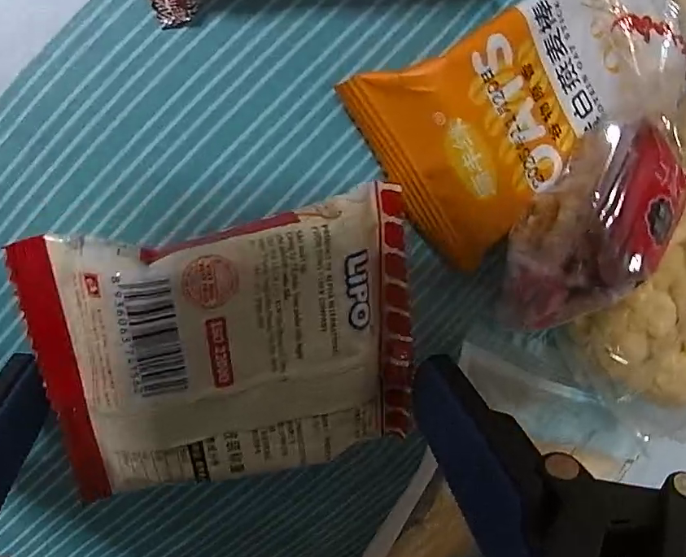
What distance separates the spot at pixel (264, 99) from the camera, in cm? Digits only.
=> 9.1
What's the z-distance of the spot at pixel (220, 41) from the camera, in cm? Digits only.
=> 8.5
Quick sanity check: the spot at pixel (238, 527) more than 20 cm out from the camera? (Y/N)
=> N
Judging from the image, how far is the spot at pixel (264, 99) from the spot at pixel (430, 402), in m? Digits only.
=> 0.071
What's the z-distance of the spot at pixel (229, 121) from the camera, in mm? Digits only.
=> 89
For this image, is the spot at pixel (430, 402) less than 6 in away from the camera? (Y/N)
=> Y
